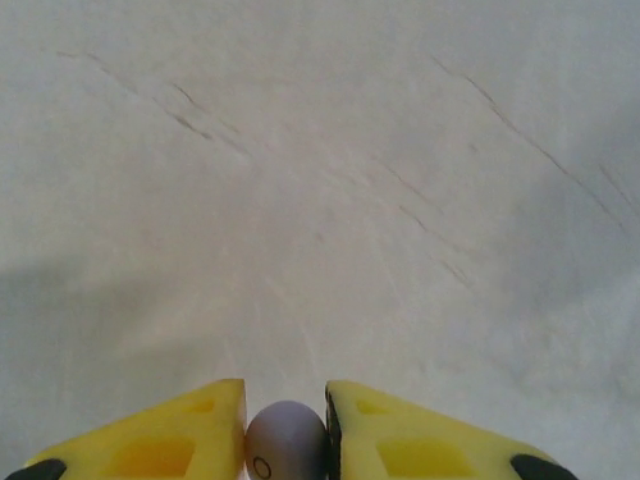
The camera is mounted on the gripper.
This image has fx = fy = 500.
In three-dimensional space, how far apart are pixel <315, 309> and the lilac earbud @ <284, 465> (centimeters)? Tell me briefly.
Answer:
Roughly 4 centimetres in a straight line.
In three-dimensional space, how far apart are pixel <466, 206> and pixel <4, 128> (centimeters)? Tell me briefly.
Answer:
Roughly 10 centimetres in a straight line.
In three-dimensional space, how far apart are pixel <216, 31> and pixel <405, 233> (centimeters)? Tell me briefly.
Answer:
Roughly 6 centimetres in a straight line.
